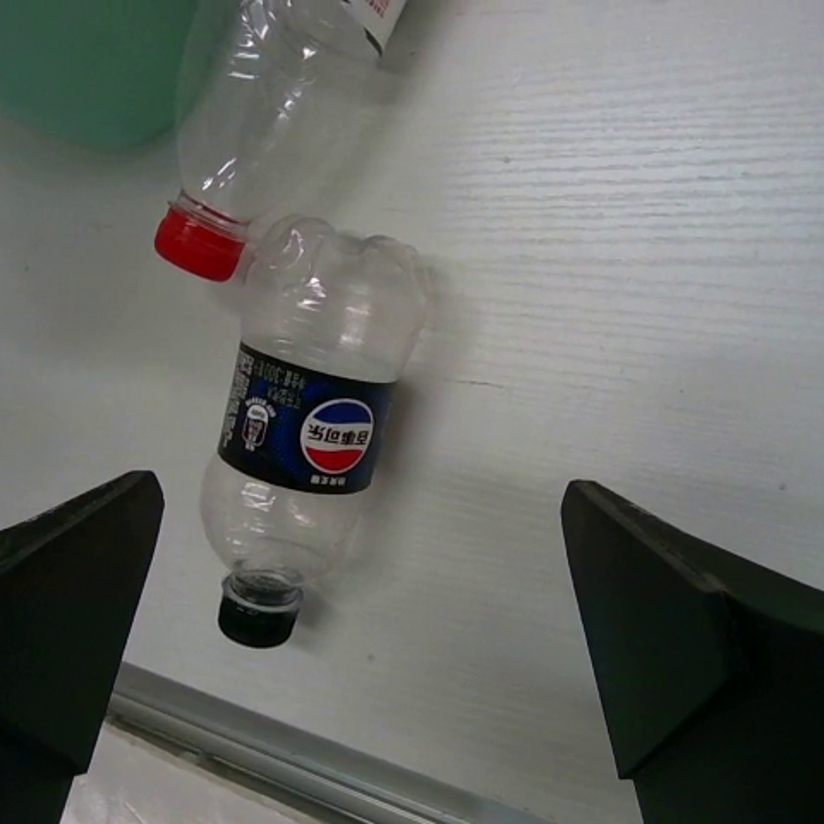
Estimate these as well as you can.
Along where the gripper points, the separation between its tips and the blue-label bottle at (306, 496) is 0.04 meters.
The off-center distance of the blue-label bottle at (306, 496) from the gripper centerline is 0.02 meters left.
